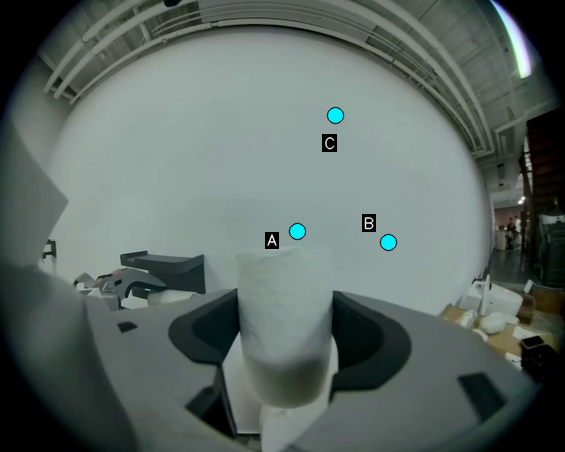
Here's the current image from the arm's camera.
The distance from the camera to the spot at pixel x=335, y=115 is 34.2 cm.
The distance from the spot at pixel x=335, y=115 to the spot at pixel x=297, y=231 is 39.8 cm.
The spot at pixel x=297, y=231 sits 31.5 cm from the camera.
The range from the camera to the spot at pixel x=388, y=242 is 36.9 cm.
